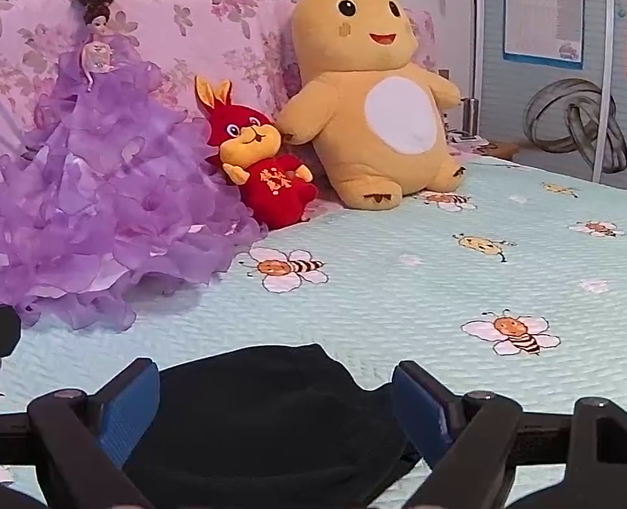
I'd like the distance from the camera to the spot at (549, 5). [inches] About 80.5 inches.
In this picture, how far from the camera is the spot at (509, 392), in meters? I'd estimate 0.587 meters.
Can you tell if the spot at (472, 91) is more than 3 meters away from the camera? No.
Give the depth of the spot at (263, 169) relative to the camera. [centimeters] About 105.7 centimeters from the camera.
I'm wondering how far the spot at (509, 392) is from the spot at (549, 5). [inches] 85.4 inches
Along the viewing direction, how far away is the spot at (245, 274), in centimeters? 87.7 centimeters from the camera.
